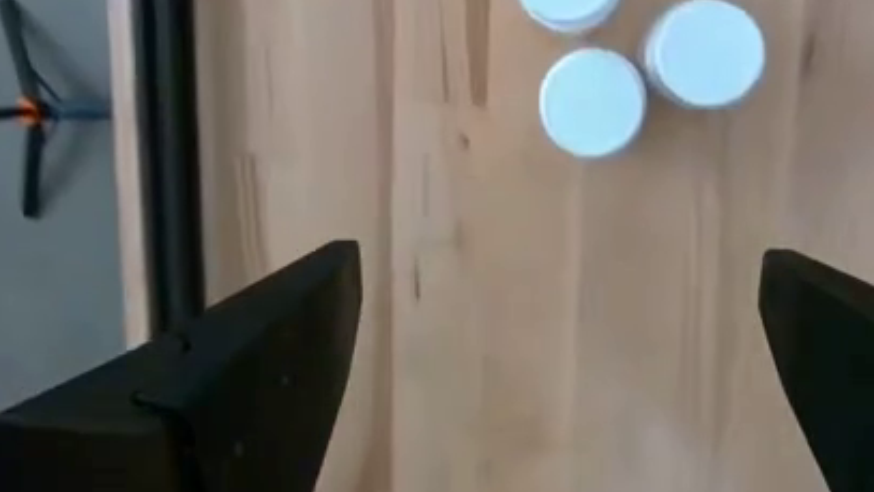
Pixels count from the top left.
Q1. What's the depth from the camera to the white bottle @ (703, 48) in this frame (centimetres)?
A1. 23.6 centimetres

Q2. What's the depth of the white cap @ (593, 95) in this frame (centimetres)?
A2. 24.2 centimetres

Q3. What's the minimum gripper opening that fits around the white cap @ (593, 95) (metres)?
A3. 0.036 metres

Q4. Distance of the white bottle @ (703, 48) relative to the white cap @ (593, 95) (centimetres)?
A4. 4.0 centimetres

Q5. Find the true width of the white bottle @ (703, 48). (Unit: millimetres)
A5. 39 millimetres

